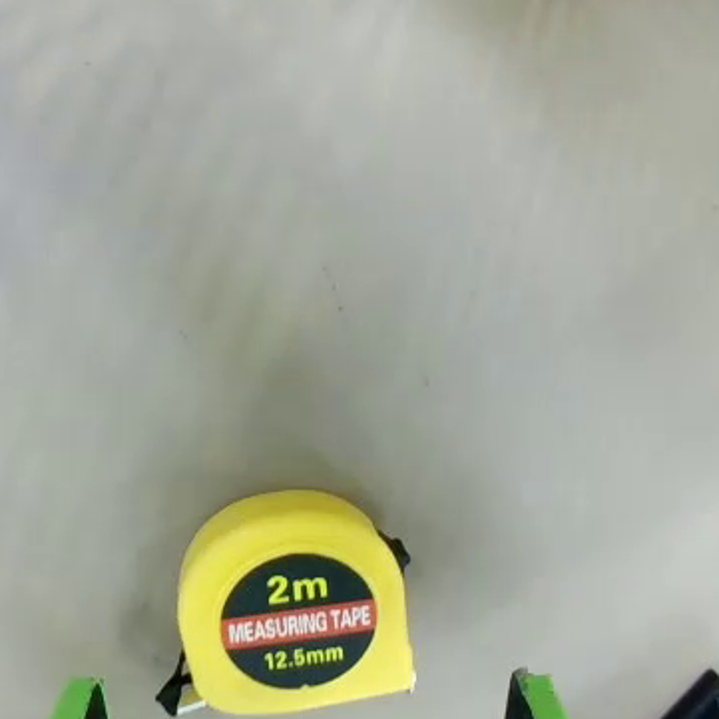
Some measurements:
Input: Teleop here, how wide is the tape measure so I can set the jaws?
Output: Around 57 millimeters.
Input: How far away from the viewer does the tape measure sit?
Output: Around 174 millimeters.
